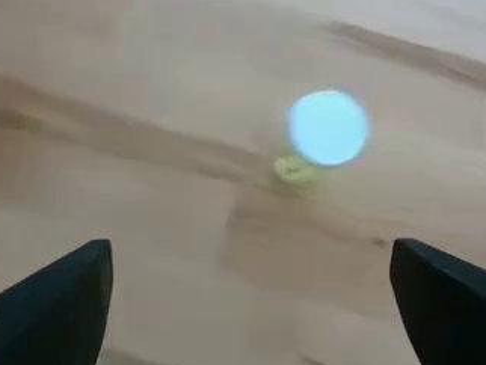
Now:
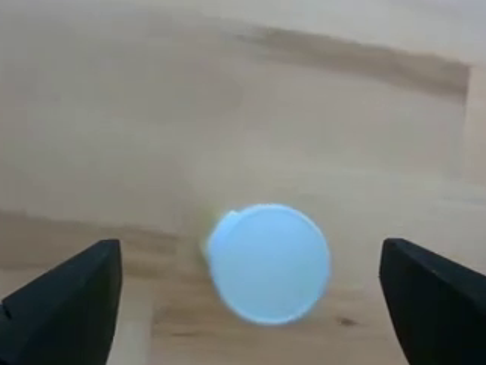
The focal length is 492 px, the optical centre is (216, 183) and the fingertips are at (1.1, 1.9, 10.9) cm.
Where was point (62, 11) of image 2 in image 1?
out of view
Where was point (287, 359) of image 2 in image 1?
[327, 263]
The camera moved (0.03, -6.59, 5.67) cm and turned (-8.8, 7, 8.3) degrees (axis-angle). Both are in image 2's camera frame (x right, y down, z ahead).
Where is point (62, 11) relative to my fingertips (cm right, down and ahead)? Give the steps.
In image 1: out of view, so can't triangulate
Depth ≈ 16.4 cm
Right of the camera = (x - centre x) · depth / focal length = (62 - 216) · 16.4 / 492 = -5.1 cm
Down from the camera = (y - centre y) · depth / focal length = (11 - 183) · 16.4 / 492 = -5.7 cm
Offset = (right, down, depth) - fingertips = (-5.1, -5.7, 16.4) - (1.1, 1.9, 10.9) = (-6.2, -7.6, 5.5) cm
Is that point where the fingertips would close? no
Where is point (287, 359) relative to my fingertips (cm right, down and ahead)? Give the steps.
In image 1: (327, 263)
Lens distortion: small
With the camera's turn undone = (327, 263) rotated by (8.8, -7, -8.3) degrees = (269, 174)
Parallax in y = 174 - 359 = -185 px
Pixels from centre = 174 - 183 = -9 px
Depth = (focal length · move down - pixels from centre · move ahead) / parallax = (492 · (-6.59) - (-9) · 5.67) / (-185) = (-3242.28 - (-51.03)) / (-185) = -3191.25 / (-185) = 17.2 cm
Right of the camera = (x - centre x) · depth / focal length = (287 - 216) · 17.2 / 492 = 2.5 cm
Down from the camera = (y - centre y) · depth / focal length = (359 - 183) · 17.2 / 492 = 6.2 cm
Offset = (right, down, depth) - fingertips = (2.5, 6.2, 17.2) - (1.1, 1.9, 10.9) = (1.4, 4.3, 6.3) cm
Is that point where the fingertips would close? no
